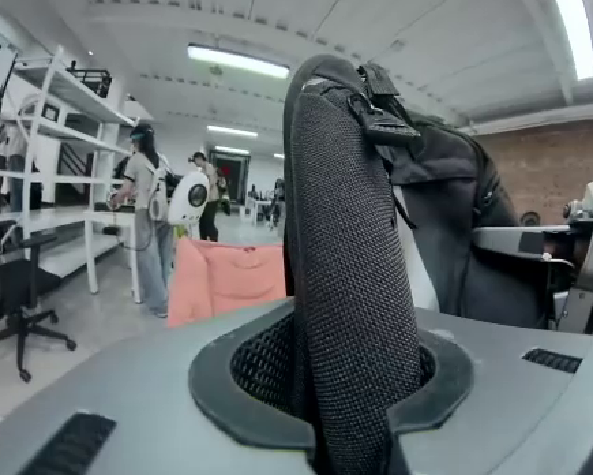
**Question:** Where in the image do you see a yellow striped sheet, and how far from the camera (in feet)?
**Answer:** I don't see any yellow striped sheet in this image.

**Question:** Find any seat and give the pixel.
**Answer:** column 229, row 275

